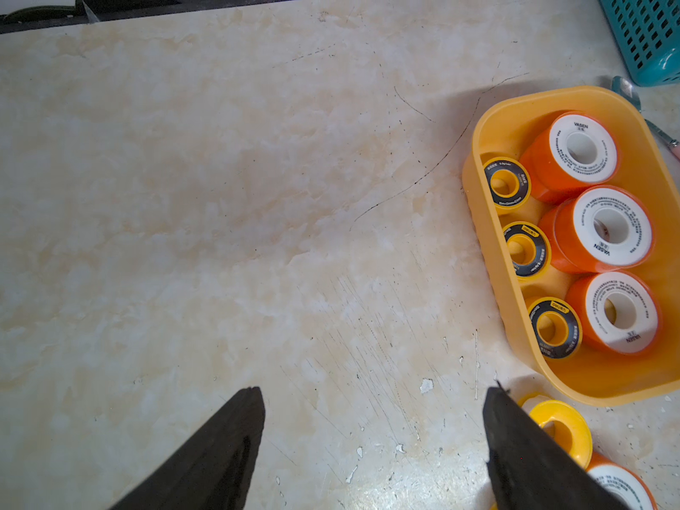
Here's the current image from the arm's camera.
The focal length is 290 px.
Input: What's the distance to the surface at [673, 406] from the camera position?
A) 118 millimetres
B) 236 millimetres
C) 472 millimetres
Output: B)
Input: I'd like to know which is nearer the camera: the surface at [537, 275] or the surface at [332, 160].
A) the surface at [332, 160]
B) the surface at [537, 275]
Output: B)
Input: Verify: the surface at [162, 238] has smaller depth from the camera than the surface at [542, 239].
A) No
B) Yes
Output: A)
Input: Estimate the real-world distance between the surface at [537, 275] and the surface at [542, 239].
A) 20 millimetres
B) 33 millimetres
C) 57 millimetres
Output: B)
